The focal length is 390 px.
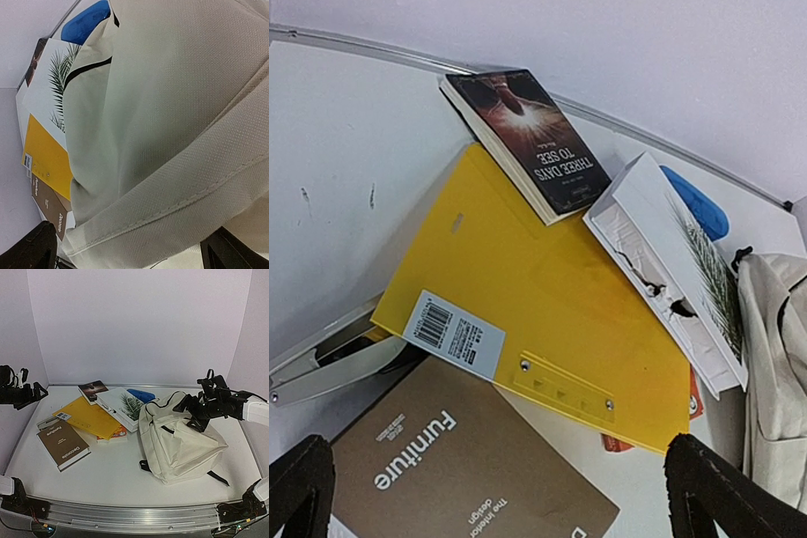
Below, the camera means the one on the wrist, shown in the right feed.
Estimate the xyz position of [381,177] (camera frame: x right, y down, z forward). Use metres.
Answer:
(-0.145, -0.086, 0.342)

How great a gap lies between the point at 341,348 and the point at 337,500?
0.357 feet

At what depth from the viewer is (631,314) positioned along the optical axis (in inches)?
15.32

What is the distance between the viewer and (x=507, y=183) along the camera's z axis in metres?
0.392

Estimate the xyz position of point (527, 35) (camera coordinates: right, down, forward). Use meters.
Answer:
(-0.008, -0.293, 0.435)

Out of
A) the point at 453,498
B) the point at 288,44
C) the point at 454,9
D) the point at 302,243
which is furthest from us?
the point at 454,9

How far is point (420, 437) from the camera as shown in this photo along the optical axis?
246mm

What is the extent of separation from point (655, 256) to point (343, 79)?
377 millimetres

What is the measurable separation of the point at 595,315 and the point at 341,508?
26.6 centimetres

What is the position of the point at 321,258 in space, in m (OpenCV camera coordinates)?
(-0.177, -0.008, 0.290)

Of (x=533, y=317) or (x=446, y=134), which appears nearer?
(x=533, y=317)

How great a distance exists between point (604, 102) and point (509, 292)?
384mm

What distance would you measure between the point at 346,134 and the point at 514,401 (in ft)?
0.978

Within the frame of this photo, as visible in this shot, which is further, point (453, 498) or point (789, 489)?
point (789, 489)

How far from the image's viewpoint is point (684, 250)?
42.2 centimetres

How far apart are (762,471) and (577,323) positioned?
0.326 metres

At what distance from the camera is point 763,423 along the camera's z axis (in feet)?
1.313

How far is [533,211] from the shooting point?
0.390 meters

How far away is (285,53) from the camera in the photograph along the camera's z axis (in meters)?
0.325

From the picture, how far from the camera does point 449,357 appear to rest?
256mm

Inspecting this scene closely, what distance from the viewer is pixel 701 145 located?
0.664m

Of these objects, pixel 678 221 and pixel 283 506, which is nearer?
pixel 283 506

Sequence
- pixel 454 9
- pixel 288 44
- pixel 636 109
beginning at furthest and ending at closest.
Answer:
pixel 636 109 > pixel 454 9 > pixel 288 44
